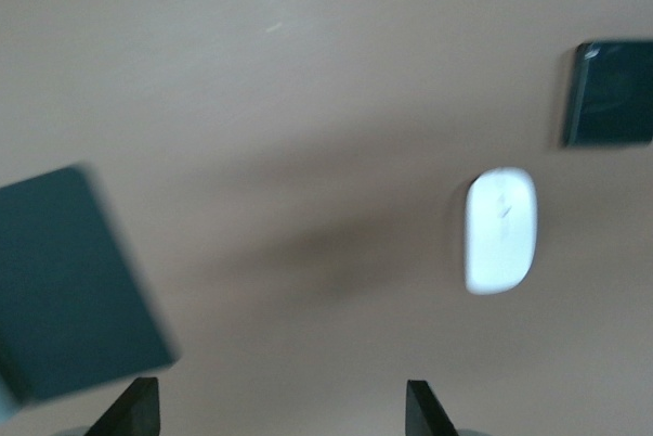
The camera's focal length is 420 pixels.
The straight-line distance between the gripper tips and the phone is 0.367 m.
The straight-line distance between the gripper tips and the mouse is 0.284 m.
